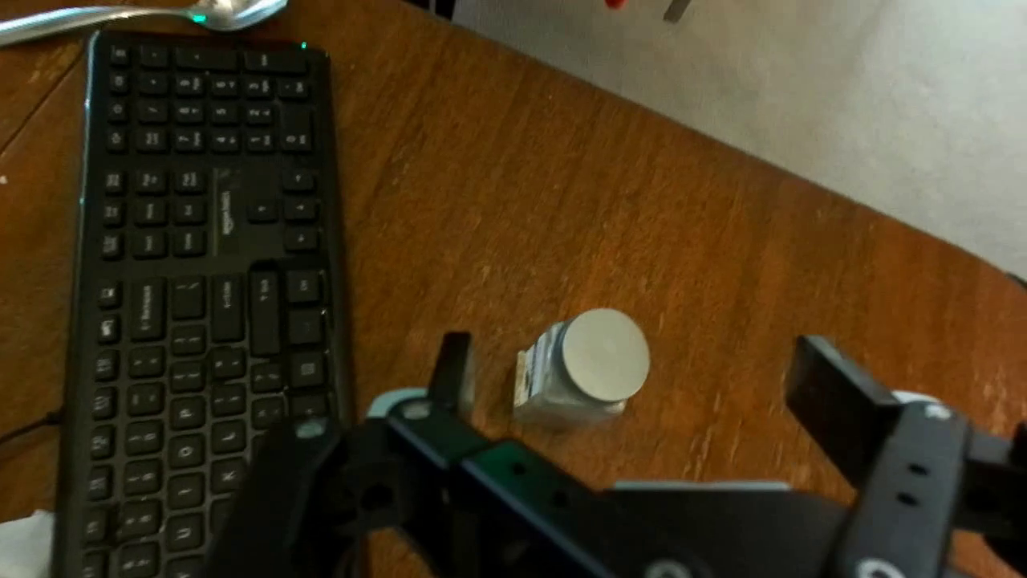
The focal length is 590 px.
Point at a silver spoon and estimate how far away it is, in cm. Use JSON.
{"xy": [30, 25], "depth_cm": 35.8}
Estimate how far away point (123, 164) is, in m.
0.329
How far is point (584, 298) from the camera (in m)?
0.385
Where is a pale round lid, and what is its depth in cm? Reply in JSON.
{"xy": [604, 348], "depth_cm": 26.3}
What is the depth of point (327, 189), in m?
0.359
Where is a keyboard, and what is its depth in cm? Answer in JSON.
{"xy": [209, 348], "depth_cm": 31.0}
